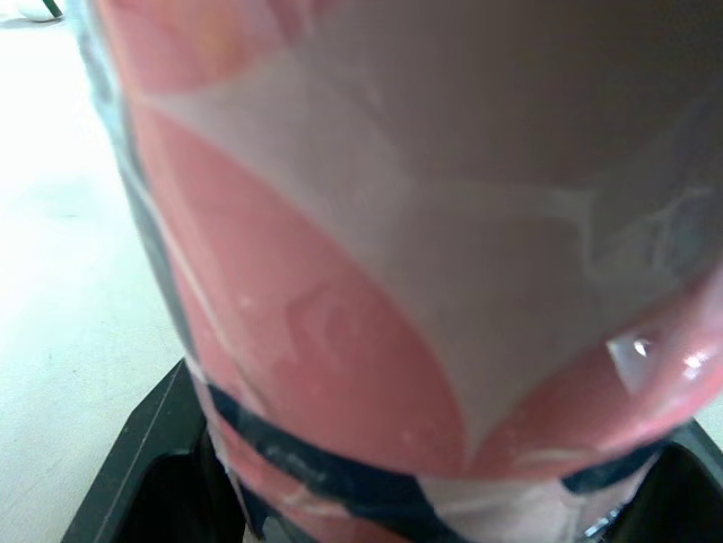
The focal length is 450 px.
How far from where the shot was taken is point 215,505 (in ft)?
0.22

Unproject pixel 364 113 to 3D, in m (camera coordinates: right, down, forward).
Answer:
(0.000, -0.018, 0.050)

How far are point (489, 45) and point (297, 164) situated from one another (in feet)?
0.08

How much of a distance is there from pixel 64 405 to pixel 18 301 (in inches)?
1.53

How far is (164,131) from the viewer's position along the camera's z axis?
58 millimetres

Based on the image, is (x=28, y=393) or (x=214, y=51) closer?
(x=214, y=51)

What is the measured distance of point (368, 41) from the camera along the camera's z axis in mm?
48

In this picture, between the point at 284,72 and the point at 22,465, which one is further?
the point at 22,465

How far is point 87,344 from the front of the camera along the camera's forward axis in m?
0.10

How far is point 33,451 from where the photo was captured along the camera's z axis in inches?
3.30

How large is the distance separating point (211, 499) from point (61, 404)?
0.05m

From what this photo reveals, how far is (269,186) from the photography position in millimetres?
54

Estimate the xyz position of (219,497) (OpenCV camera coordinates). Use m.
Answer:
(-0.022, 0.035, 0.067)

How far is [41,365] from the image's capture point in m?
0.10

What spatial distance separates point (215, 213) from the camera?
0.189 ft

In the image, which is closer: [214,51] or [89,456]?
[214,51]

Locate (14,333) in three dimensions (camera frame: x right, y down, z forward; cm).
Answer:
(-8.4, 1.5, 10.5)

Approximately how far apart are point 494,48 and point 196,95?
0.117 feet

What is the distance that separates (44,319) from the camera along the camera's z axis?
109 mm

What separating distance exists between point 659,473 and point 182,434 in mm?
70
